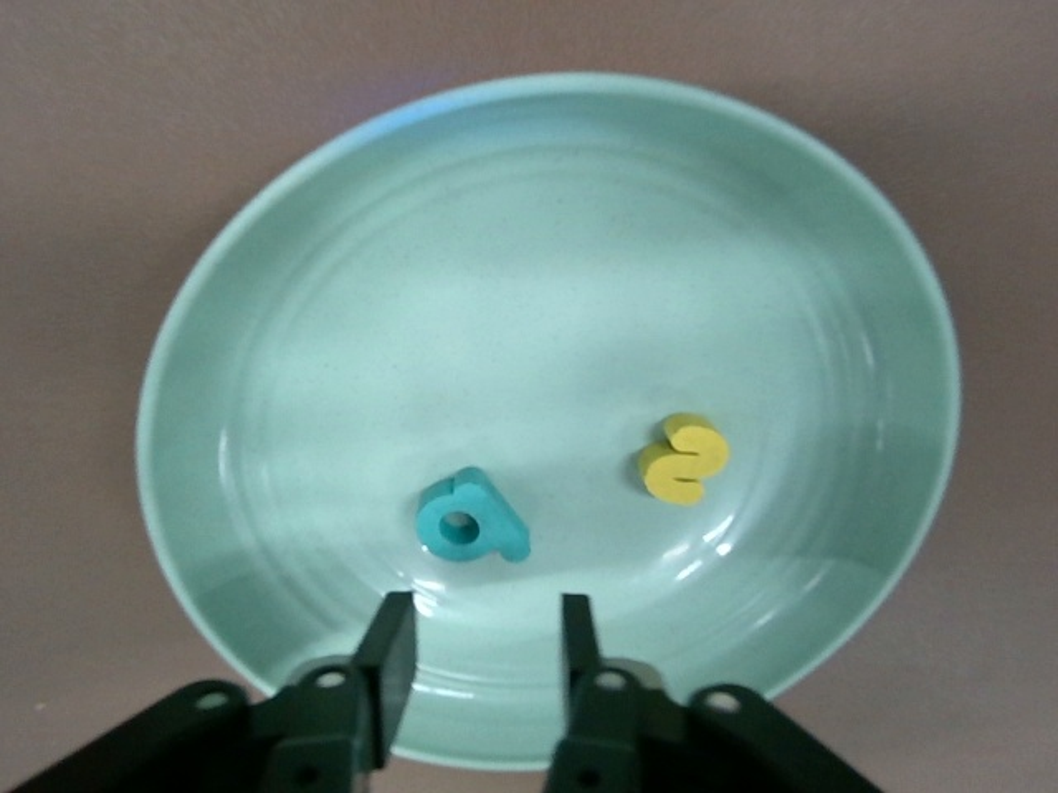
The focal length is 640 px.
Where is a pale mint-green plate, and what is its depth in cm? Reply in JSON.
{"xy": [546, 248], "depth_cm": 15.1}
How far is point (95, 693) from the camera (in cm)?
20.7
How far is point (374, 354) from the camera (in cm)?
15.9
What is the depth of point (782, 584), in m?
0.20
